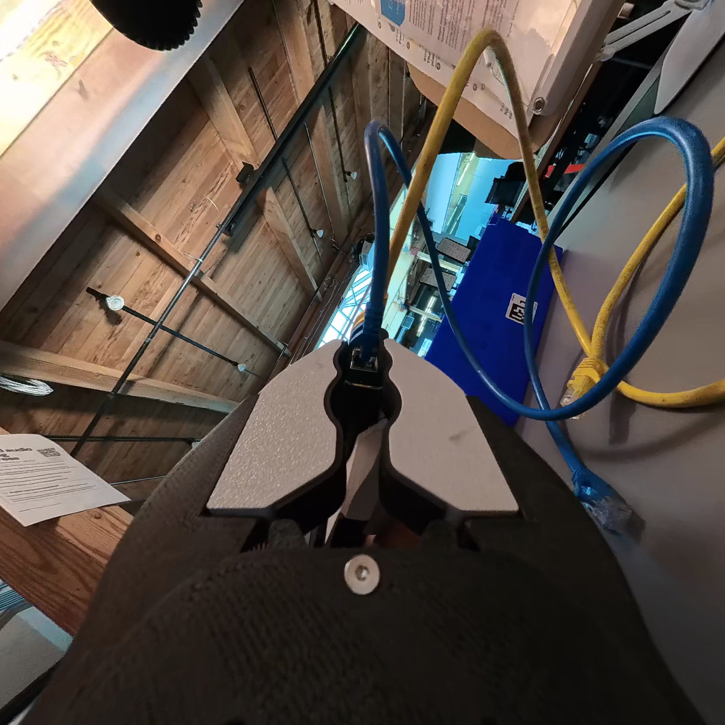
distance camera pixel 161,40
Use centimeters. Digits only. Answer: 87.5
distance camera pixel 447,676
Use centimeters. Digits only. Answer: 4.0
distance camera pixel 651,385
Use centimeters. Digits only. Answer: 14.5
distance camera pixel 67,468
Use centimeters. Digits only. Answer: 93.5
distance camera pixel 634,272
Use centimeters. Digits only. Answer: 20.4
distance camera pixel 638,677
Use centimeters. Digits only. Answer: 4.3
